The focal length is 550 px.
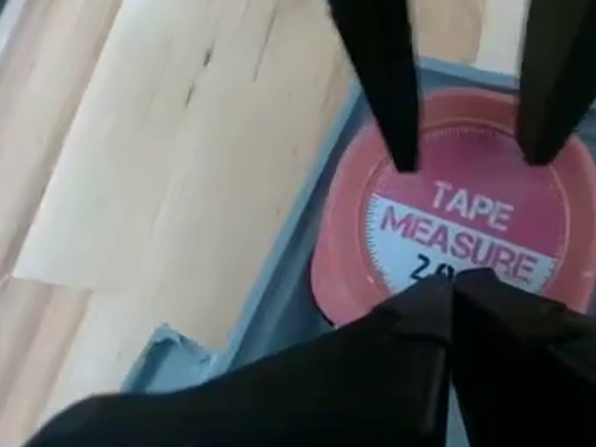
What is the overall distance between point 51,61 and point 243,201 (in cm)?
10.5

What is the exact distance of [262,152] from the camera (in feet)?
0.554

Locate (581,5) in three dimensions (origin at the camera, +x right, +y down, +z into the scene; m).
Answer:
(0.036, -0.028, 0.064)

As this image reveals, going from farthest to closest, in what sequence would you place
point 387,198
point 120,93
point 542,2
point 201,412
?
point 120,93 → point 387,198 → point 542,2 → point 201,412

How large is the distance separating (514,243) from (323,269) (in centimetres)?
3.8

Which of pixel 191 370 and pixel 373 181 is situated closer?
pixel 373 181

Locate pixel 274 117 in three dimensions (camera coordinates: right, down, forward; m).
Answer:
(-0.007, -0.033, 0.172)

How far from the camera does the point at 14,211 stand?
0.196 m

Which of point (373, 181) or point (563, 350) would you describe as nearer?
point (563, 350)

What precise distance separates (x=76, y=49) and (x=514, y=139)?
0.177m

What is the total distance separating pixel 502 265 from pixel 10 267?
0.157 m

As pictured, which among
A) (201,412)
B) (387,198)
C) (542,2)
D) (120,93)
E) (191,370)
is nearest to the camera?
(201,412)

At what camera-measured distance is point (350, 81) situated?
0.548ft

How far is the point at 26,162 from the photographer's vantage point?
0.202m

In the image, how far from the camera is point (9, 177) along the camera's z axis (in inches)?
7.95

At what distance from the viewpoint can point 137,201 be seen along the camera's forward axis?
0.179 metres

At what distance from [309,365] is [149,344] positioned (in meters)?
0.112

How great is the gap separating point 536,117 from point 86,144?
157mm

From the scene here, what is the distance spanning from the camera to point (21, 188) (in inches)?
7.81

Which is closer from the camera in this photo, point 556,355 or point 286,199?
point 556,355

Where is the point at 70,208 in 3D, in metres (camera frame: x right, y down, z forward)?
(-0.071, -0.005, 0.188)

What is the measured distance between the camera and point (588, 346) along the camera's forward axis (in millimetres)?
55

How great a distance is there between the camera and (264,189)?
6.46 inches
